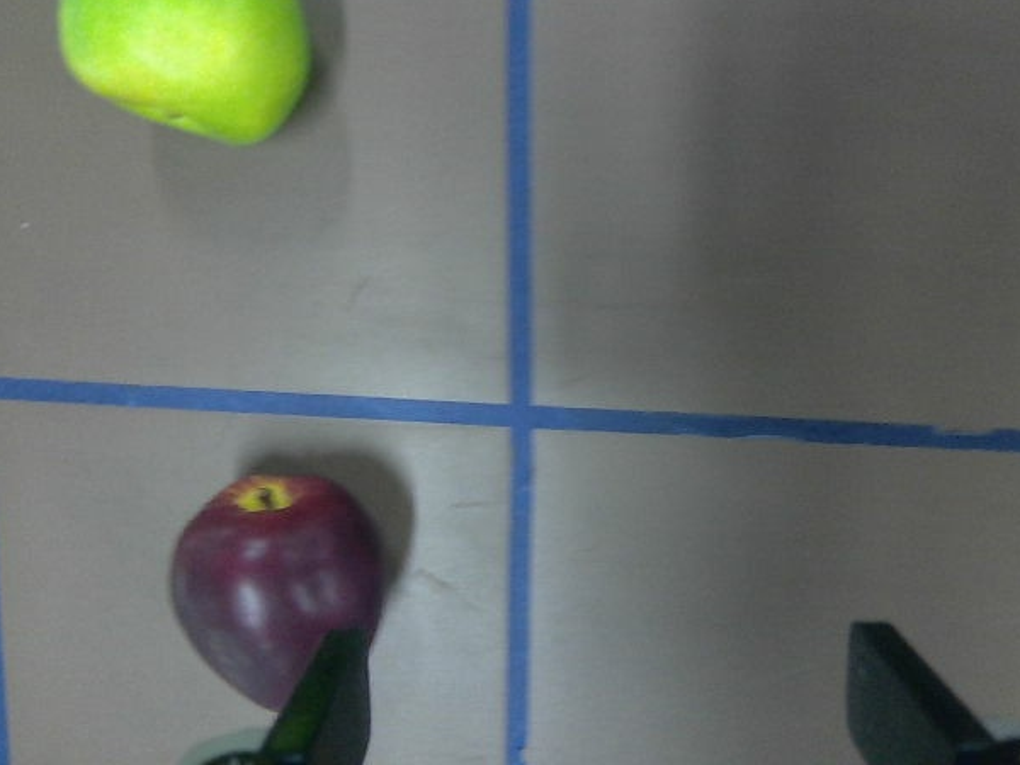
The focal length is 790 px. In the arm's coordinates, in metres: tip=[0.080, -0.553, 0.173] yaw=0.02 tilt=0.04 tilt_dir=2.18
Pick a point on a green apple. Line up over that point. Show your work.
Green apple: at (182, 41)
Going straight down, the gripper lands at: (583, 460)
Gap right in the picture ≈ -0.126 m
Gap up in the picture ≈ 0.154 m
Picture right, in the arm's axes = (cos(yaw), sin(yaw)) = (cos(0.02), sin(0.02)) = (1.000, 0.020)
Picture up, in the arm's axes = (-sin(yaw), cos(yaw)) = (-0.020, 1.000)
Move = gap right * picture right + gap up * picture up = -0.126 * (1.000, 0.020) + 0.154 * (-0.020, 1.000) = (-0.129, 0.151) m
Goal = tip + move = (0.080, -0.553) + (-0.129, 0.151) = (-0.049, -0.402) m
Distance to move = sqrt((-0.129)^2 + 0.151^2) = 0.199 m
Lined up before moving (within 0.02 m)? 0.199 >= 0.02, so no
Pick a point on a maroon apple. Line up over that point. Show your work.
Maroon apple: at (274, 587)
Going straight down, the gripper lands at: (583, 460)
Gap right in the picture ≈ -0.115 m
Gap up in the picture ≈ -0.034 m
Picture right, in the arm's axes = (cos(yaw), sin(yaw)) = (cos(0.02), sin(0.02)) = (1.000, 0.020)
Picture up, in the arm's axes = (-sin(yaw), cos(yaw)) = (-0.020, 1.000)
Move = gap right * picture right + gap up * picture up = -0.115 * (1.000, 0.020) + (-0.034) * (-0.020, 1.000) = (-0.114, -0.036) m
Goal = tip + move = (0.080, -0.553) + (-0.114, -0.036) = (-0.034, -0.589) m
Distance to move = sqrt((-0.114)^2 + (-0.036)^2) = 0.120 m
Lined up before moving (within 0.02 m)? 0.120 >= 0.02, so no
